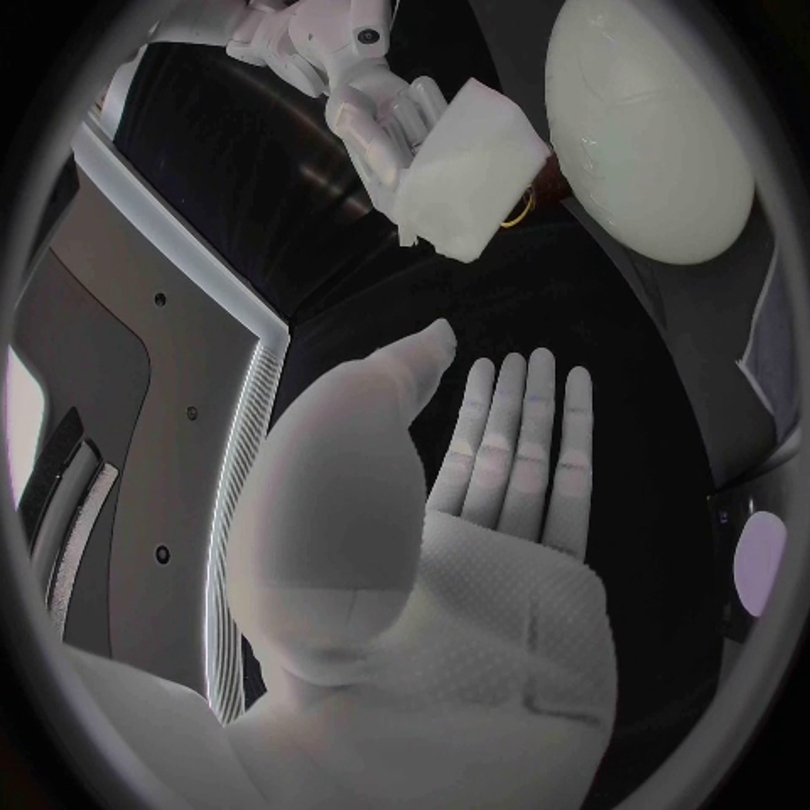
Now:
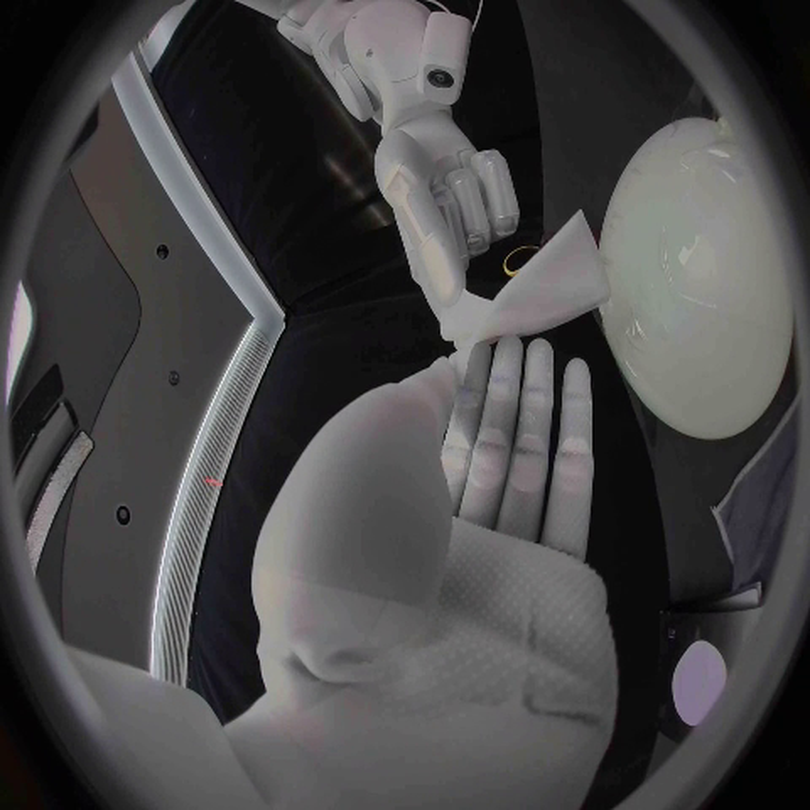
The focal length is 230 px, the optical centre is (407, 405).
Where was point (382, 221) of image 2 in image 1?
[363, 210]
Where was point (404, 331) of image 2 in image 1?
[404, 307]
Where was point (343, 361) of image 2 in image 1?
[350, 353]
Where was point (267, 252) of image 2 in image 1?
[260, 272]
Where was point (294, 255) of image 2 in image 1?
[286, 267]
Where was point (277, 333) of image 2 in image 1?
[284, 346]
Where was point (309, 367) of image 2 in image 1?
[319, 368]
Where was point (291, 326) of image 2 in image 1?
[296, 336]
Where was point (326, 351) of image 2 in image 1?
[333, 348]
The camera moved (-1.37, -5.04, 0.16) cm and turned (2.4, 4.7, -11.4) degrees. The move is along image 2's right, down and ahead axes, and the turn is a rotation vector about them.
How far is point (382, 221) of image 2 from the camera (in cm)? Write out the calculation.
Match in image 1: (363, 210)
Lens distortion: too large to triangulate
Estimated depth ≈ 98.7 cm
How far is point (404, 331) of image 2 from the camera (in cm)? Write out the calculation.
Match in image 1: (404, 307)
Lens distortion: too large to triangulate
Estimated depth ≈ 100.6 cm
